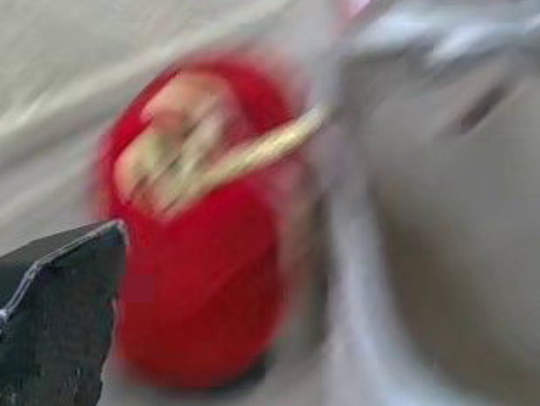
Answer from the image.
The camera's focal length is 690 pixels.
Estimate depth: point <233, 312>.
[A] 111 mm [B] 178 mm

[B] 178 mm

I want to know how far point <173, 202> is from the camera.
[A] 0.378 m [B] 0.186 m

[B] 0.186 m

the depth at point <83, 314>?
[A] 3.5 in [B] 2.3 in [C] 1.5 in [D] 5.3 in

[A] 3.5 in

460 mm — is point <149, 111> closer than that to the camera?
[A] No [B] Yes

[B] Yes

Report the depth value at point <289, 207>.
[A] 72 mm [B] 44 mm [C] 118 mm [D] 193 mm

[D] 193 mm

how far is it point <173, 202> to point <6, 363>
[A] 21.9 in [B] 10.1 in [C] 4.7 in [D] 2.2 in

[C] 4.7 in

